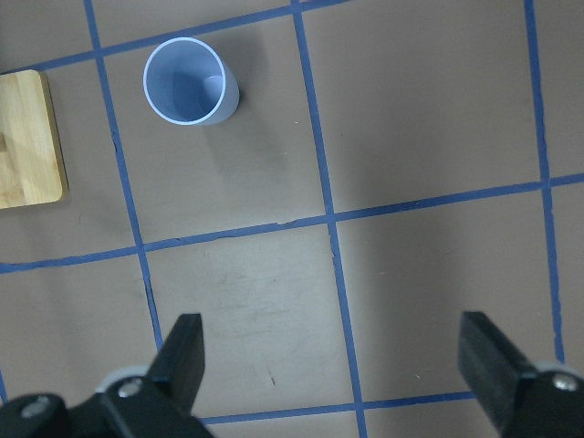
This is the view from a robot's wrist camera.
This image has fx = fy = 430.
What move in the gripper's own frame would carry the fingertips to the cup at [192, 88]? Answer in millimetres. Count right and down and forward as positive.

-141, -114, +351

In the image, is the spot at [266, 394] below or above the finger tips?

below

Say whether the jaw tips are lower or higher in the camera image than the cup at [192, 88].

lower

